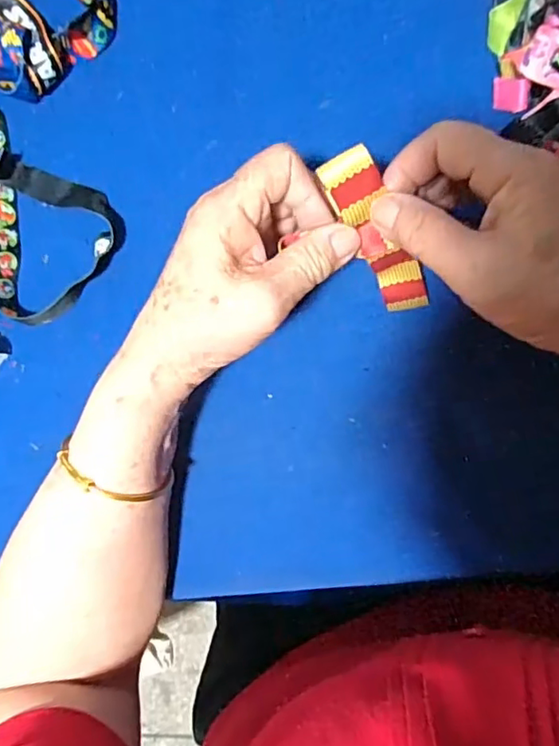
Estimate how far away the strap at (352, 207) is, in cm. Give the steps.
Edge pixels: (337, 155), (414, 309)
Real span ≈ 9.3 cm
Apparent span = sqrt((414 - 337)^2 + (309 - 155)^2) = 172 px
Focal length ≈ 560 px
Depth = focal length * real span / apparent span = 560 * 9.3 / 172 = 30.3 cm
